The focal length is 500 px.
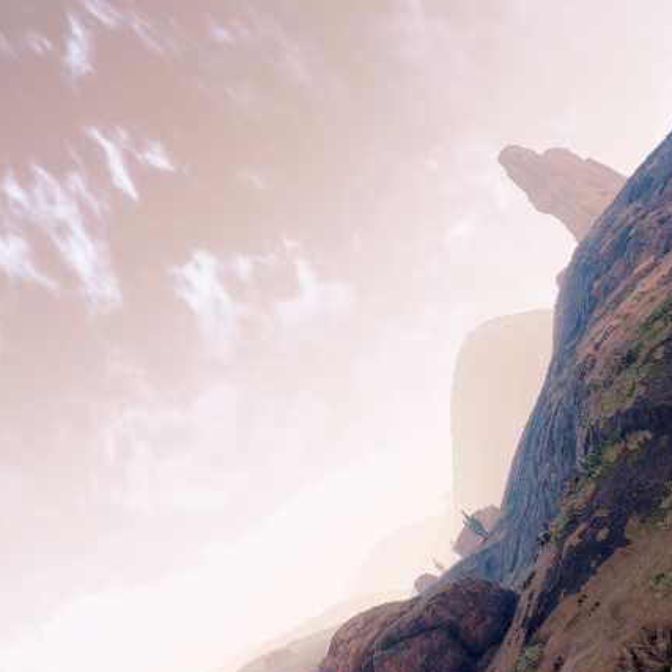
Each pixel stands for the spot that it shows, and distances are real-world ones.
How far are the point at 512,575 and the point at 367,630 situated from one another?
90.6ft

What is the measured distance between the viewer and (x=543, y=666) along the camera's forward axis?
42.3 ft

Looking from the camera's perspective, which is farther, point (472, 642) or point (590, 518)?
point (472, 642)

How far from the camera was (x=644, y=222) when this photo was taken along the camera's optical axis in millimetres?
44729

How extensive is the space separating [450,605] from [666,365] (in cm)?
1215

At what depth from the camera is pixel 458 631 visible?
18.3m

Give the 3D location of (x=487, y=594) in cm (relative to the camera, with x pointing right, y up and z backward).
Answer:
(603, -1030, -1920)

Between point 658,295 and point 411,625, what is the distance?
2395 cm

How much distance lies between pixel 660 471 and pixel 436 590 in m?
9.86

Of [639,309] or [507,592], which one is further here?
[639,309]

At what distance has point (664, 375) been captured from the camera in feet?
58.3

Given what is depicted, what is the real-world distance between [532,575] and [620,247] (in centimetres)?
4061

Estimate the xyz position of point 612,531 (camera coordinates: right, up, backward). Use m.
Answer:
(8.54, -6.04, -14.87)

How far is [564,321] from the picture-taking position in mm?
65562

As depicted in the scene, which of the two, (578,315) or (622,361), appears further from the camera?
(578,315)

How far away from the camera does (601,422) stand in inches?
793

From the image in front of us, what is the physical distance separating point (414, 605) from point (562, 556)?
8.76 m

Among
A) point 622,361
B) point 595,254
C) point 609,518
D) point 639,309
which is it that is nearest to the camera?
point 609,518

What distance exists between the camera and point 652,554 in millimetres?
12190

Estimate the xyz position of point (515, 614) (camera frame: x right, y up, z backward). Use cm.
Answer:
(649, -1007, -1733)

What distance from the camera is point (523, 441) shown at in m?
62.4

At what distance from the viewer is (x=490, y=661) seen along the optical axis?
55.9 ft

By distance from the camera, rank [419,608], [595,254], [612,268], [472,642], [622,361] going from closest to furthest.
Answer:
[472,642], [419,608], [622,361], [612,268], [595,254]
